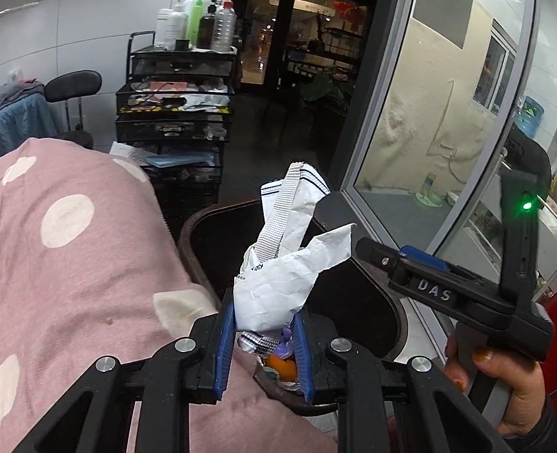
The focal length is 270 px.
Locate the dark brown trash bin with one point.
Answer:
[198,249]

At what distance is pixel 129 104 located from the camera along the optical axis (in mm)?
608

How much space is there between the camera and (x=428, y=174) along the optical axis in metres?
1.896

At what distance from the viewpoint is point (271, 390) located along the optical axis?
8.02 inches

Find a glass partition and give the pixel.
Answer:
(437, 109)

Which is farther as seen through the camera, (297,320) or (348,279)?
(348,279)

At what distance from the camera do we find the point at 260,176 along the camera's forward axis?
1894mm

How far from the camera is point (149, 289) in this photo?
0.191m

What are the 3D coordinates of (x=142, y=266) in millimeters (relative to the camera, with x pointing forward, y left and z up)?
(207, 116, -34)

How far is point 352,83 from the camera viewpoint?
6.925ft

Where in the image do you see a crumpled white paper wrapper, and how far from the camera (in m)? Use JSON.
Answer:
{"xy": [285, 279], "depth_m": 0.107}

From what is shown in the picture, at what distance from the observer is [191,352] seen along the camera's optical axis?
71 millimetres

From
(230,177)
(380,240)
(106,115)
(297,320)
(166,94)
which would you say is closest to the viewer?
(297,320)

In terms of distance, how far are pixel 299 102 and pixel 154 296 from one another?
6.961 feet

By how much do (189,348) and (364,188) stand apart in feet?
6.104

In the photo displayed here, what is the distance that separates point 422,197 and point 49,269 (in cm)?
231.7

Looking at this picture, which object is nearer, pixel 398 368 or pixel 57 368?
pixel 398 368

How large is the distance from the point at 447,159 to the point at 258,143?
170.4 centimetres

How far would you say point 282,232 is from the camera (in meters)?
0.129

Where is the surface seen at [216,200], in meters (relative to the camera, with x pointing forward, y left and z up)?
(0.997, 0.237, 0.098)
